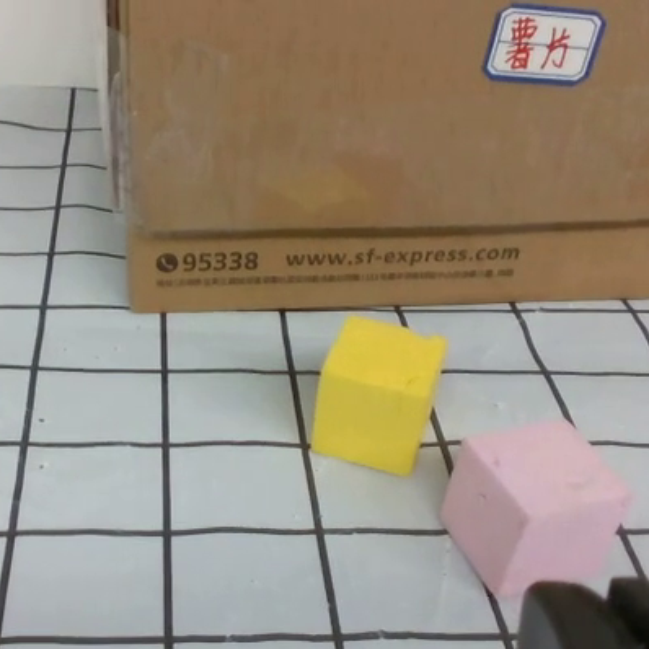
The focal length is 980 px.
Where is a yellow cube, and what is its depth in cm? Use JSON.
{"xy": [377, 393], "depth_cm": 30.6}
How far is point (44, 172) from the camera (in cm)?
47.0
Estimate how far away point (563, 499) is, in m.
0.271
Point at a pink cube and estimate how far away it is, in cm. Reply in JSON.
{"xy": [532, 504], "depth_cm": 27.0}
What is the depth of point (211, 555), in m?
0.299
